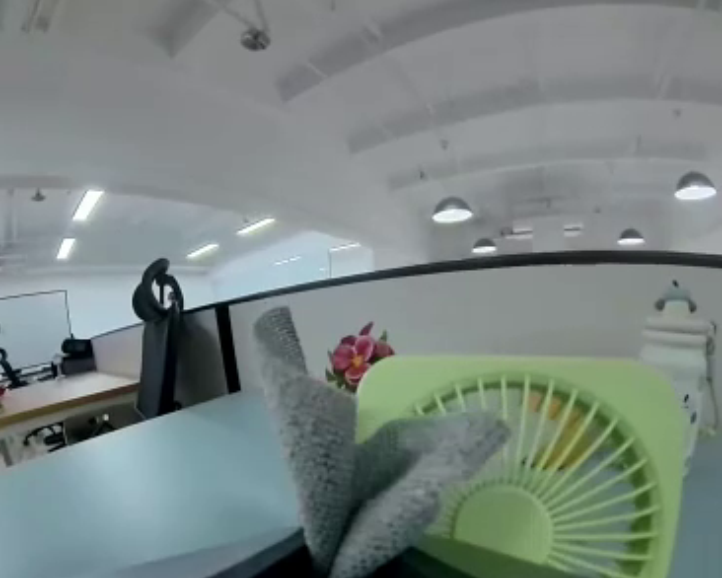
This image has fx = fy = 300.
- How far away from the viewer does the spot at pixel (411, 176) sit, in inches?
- approx. 200 in
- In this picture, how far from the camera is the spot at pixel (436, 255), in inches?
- approx. 265 in
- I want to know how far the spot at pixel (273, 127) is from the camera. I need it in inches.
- approx. 132 in
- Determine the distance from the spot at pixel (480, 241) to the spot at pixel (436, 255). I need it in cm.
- approx. 112 cm
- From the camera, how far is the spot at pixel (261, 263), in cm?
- approx. 654 cm
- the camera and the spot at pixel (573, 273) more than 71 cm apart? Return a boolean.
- false
